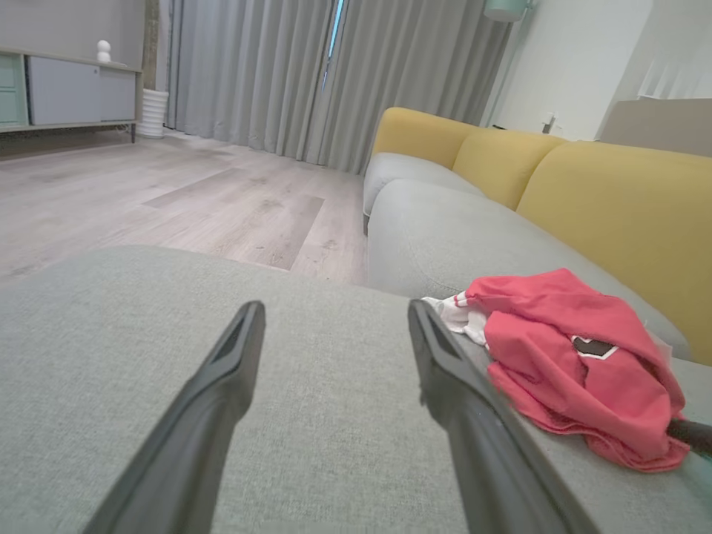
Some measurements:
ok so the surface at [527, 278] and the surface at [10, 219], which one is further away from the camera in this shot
surface at [10, 219]
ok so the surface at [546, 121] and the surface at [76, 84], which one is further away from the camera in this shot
surface at [546, 121]
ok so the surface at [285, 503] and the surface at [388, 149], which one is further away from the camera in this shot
surface at [388, 149]
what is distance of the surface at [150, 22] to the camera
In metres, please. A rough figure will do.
2.6
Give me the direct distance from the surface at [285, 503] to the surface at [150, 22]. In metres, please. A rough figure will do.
3.4
